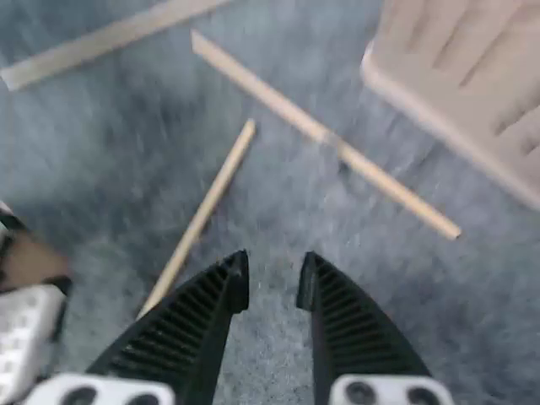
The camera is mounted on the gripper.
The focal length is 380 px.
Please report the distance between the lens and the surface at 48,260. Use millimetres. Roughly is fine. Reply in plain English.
It's about 212 mm away.

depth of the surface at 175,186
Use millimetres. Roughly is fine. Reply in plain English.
Somewhere near 219 mm.

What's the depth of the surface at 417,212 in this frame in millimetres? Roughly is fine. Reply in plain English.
Somewhere near 207 mm.

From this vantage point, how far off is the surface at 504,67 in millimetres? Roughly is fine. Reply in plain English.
I'd say 153 mm.

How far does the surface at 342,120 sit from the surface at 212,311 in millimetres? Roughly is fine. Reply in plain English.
~154 mm

